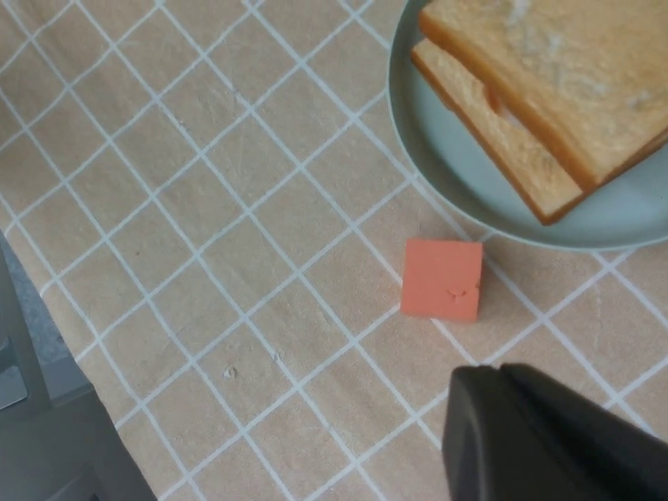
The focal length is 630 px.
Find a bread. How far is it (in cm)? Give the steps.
Location: (548, 190)
Edge pixels: (417, 44), (567, 212)
Size in pixels = √((567 - 417)² + (212 - 44)²) = 225 px
True size ≈ 11.5 cm
Depth = focal length × true size / size in pixels = 630 × 11.5 / 225 = 32.2 cm
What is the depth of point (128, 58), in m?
0.408
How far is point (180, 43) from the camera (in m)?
0.399
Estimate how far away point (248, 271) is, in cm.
36.1
